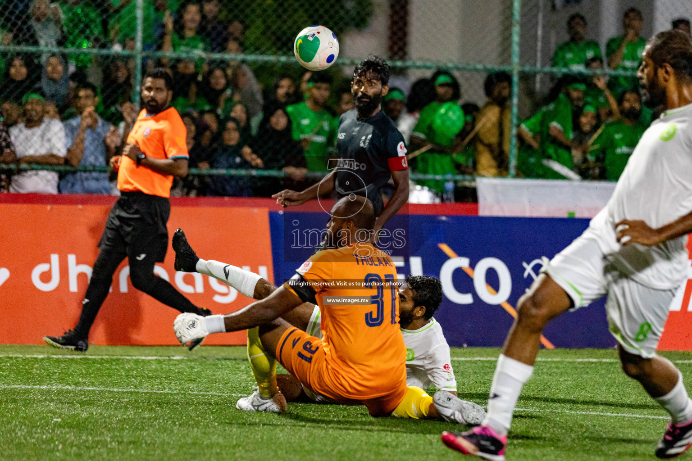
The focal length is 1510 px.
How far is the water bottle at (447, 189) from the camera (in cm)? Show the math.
Endpoints: (448, 179), (448, 203)
Actual size: about 28.4 cm
Apparent size = 203 - 179 = 24 px
Distance = focal length * actual size / apparent size = 1510 * 28.4 / 24 = 1786.8 cm
